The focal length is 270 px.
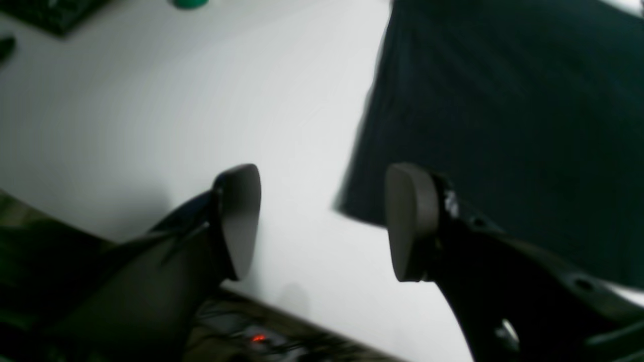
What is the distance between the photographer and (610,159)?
0.247 m

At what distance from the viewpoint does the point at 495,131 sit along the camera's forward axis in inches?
10.57

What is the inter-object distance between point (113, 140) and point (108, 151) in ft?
0.042

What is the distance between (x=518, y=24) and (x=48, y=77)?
0.567 meters

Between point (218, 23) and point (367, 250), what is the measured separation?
0.351 meters

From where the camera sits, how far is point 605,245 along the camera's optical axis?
0.711 feet

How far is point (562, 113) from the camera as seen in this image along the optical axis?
271 millimetres

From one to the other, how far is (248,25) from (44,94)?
0.253m

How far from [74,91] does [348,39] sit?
1.068 feet

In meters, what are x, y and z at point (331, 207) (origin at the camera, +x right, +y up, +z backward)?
(0.003, -0.021, -0.240)

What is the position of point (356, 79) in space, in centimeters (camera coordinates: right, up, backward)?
(3.2, 11.5, -30.1)

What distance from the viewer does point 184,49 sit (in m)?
0.338

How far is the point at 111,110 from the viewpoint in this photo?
296 mm

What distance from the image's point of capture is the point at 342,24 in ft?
1.134

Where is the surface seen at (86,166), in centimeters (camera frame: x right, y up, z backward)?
(-23.9, 1.7, -26.7)

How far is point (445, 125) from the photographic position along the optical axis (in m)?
0.273

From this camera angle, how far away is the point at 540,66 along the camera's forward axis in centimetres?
29.4

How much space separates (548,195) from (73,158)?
1.485 feet
